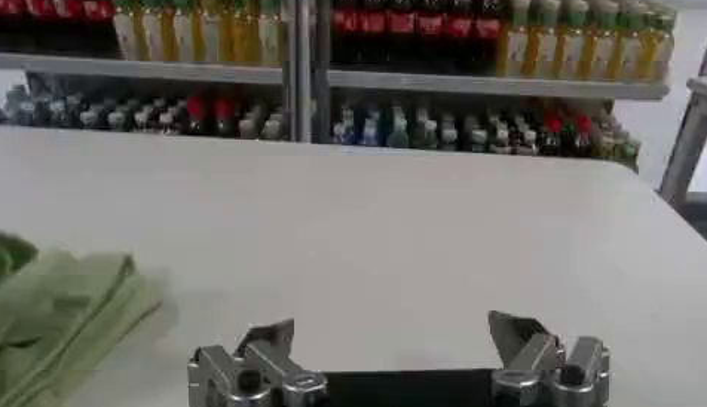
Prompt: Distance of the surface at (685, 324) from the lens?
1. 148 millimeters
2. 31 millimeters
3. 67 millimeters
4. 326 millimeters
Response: 4. 326 millimeters

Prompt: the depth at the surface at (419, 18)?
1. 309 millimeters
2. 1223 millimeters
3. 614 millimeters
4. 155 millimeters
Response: 2. 1223 millimeters

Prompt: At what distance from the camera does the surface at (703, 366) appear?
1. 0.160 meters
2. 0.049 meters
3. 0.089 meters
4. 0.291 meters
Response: 4. 0.291 meters

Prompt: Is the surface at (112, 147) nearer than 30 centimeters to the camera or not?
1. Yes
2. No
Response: 2. No

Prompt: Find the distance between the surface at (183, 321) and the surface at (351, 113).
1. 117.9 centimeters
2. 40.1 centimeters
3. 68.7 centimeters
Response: 1. 117.9 centimeters

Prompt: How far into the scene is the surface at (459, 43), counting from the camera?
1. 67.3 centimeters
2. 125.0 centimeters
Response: 2. 125.0 centimeters

